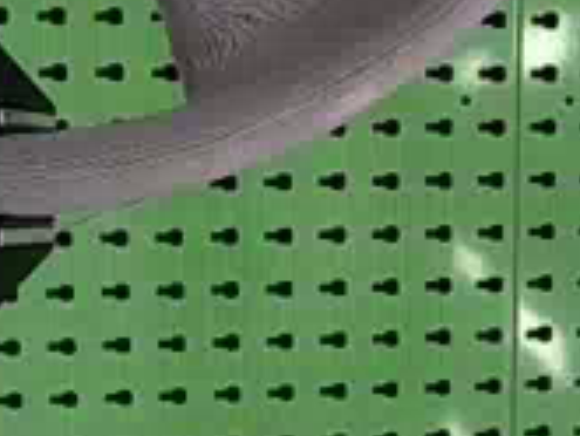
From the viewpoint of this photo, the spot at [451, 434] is 74 cm away.
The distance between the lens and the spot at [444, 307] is 72 cm.
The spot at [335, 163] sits 70 cm from the camera.
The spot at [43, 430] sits 73 cm from the camera.
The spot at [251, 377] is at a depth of 73 cm.
